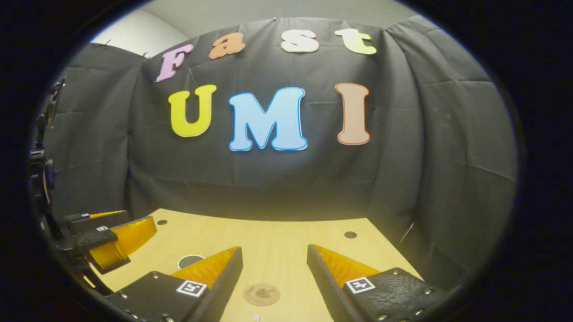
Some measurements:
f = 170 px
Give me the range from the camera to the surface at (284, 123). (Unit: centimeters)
68.0 cm

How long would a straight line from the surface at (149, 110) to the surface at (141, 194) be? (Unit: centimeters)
65.4 cm

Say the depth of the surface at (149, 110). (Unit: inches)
29.9 in

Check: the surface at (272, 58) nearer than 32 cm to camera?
no

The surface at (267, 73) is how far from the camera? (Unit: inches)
27.3 in

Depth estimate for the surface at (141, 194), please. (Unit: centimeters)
78.1 cm

